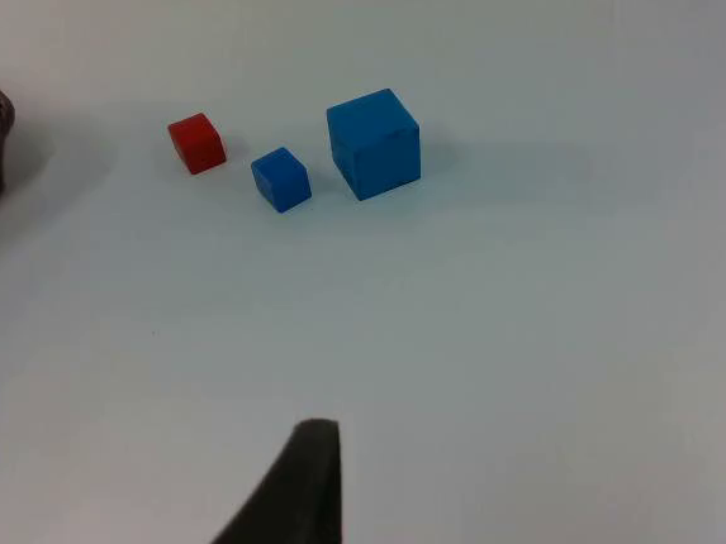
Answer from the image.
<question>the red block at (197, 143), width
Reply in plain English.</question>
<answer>A grasp on the red block at (197, 143) requires a jaw opening of about 3.3cm.</answer>
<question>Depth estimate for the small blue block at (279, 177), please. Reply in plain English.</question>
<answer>The z-distance from the camera to the small blue block at (279, 177) is 52.7cm.</answer>
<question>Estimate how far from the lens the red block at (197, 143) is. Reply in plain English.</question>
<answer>From where the picture was taken, the red block at (197, 143) is about 55.8cm away.</answer>
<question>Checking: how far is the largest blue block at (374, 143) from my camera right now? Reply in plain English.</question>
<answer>In camera coordinates, the largest blue block at (374, 143) has a depth of 51.3cm.</answer>
